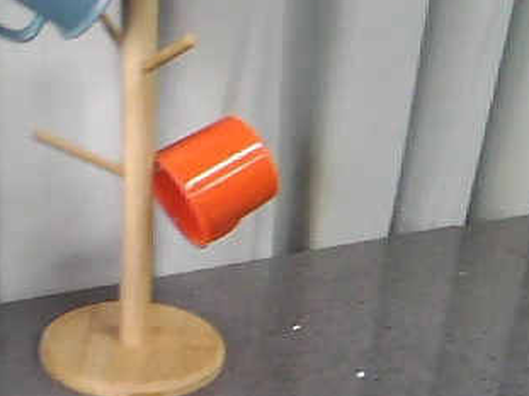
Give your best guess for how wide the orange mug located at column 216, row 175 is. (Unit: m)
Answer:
about 0.079 m
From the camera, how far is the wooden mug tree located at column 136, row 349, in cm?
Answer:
about 57.4 cm
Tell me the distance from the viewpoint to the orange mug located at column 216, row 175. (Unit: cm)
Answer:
about 53.3 cm
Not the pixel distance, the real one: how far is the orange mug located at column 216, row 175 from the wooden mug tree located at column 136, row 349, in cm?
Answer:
about 13.4 cm
